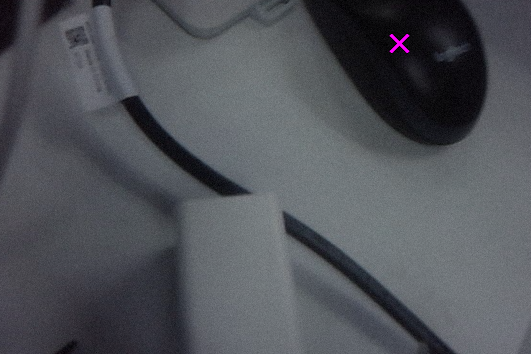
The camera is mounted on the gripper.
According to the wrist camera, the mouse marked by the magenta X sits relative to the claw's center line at 3.9cm up.
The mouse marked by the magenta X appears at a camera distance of 18.1cm.
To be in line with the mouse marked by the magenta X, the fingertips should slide 5.3cm right.
